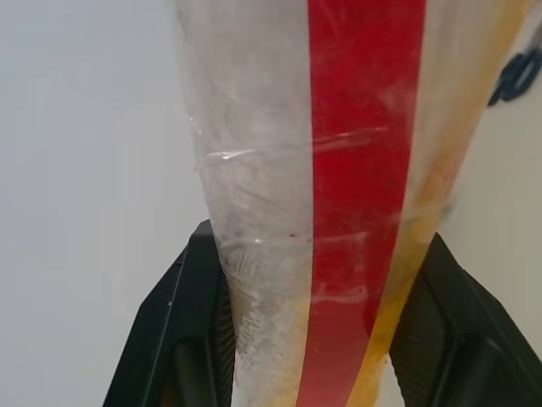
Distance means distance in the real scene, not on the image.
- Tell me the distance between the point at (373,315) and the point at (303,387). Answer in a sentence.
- Between the point at (373,315) and the point at (303,387), the distance is 2.6 cm.
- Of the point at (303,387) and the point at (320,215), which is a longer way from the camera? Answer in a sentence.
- Ranking the point at (303,387) and the point at (320,215) by depth, the farther comes out as the point at (303,387).
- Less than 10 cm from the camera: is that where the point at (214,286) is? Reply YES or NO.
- YES.
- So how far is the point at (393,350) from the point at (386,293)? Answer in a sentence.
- As the crow flies, the point at (393,350) to the point at (386,293) is 1.6 cm.
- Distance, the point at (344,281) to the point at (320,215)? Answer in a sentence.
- The estimated distance from the point at (320,215) to the point at (344,281) is 1.2 cm.
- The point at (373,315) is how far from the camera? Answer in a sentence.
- In this image, the depth of the point at (373,315) is roughly 6.9 cm.
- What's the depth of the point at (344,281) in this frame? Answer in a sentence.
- In camera coordinates, the point at (344,281) has a depth of 6.4 cm.
